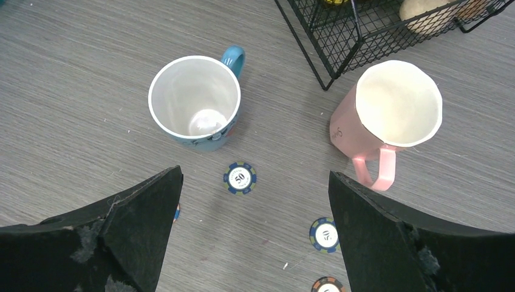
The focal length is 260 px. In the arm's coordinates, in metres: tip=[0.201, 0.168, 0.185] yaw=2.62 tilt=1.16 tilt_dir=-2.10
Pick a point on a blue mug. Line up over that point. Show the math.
Blue mug: at (194, 91)
Going straight down, the gripper lands at: (253, 200)
Error right in the image ≈ -0.068 m
Error up in the image ≈ 0.113 m
Image right, in the arm's axes = (cos(yaw), sin(yaw)) = (cos(2.62), sin(2.62)) = (-0.867, 0.498)
Image up, in the arm's axes = (-sin(yaw), cos(yaw)) = (-0.498, -0.867)
Move = error right × image right + error up × image up = -0.068 × (-0.867, 0.498) + 0.113 × (-0.498, -0.867) = (0.003, -0.132) m
Goal = tip + move = (0.201, 0.168) + (0.003, -0.132) = (0.204, 0.036) m
Length of the move = √(0.003² + (-0.132)²) = 0.132 m
Lined up before the move (within 0.02 m)? 0.132 ≥ 0.02, so no
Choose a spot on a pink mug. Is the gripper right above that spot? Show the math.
Pink mug: at (387, 115)
Going straight down, the gripper lands at: (253, 200)
Error right in the image ≈ 0.130 m
Error up in the image ≈ 0.076 m
Image right, in the arm's axes = (cos(yaw), sin(yaw)) = (cos(2.62), sin(2.62)) = (-0.867, 0.498)
Image up, in the arm's axes = (-sin(yaw), cos(yaw)) = (-0.498, -0.867)
Move = error right × image right + error up × image up = 0.130 × (-0.867, 0.498) + 0.076 × (-0.498, -0.867) = (-0.151, -0.001) m
Goal = tip + move = (0.201, 0.168) + (-0.151, -0.001) = (0.050, 0.167) m
Length of the move = √((-0.151)² + (-0.001)²) = 0.151 m
Lined up (within 0.02 m)? 0.151 ≥ 0.02, so no
